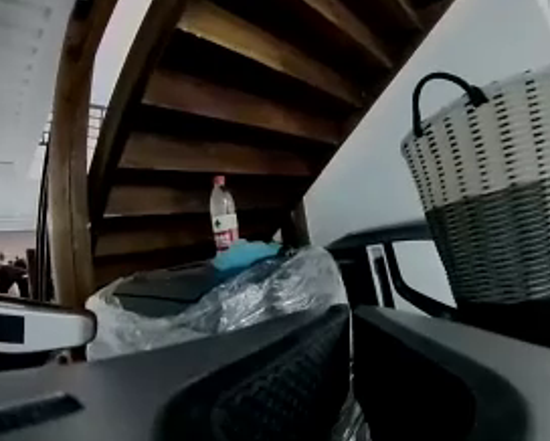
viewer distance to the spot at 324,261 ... 81.9 cm
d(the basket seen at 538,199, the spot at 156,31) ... 102.1 cm
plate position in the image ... not in frame
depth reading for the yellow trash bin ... not visible
